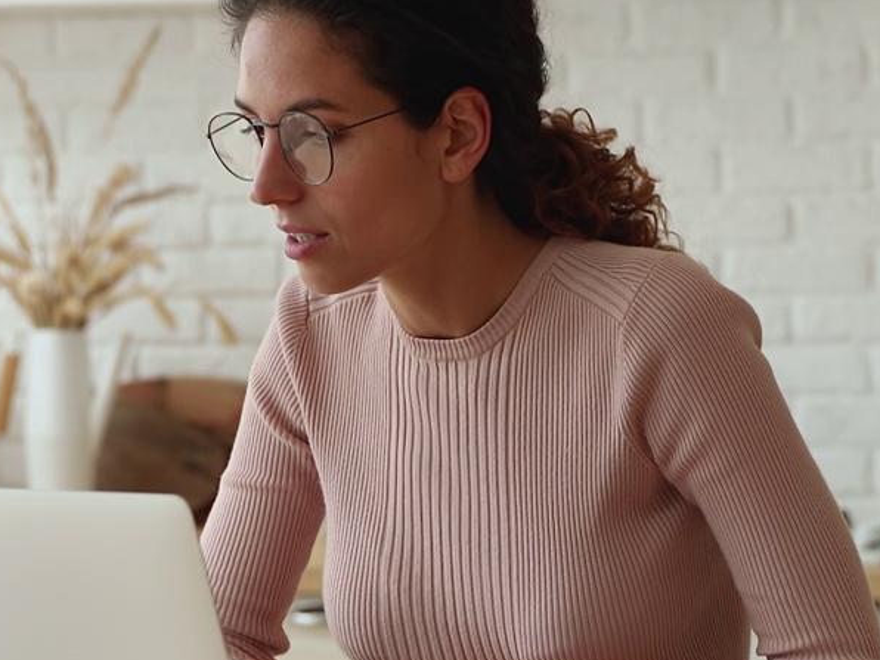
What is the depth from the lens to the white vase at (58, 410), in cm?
342.4
